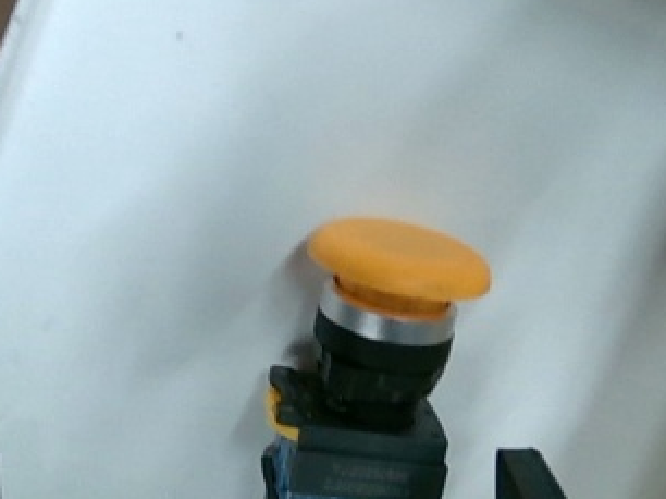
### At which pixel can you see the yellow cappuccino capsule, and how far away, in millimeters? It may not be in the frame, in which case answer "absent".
absent

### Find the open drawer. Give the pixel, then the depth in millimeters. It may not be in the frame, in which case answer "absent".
absent

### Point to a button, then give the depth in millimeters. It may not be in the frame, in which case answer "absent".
x=368, y=419, 186 mm

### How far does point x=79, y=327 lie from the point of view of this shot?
198 mm

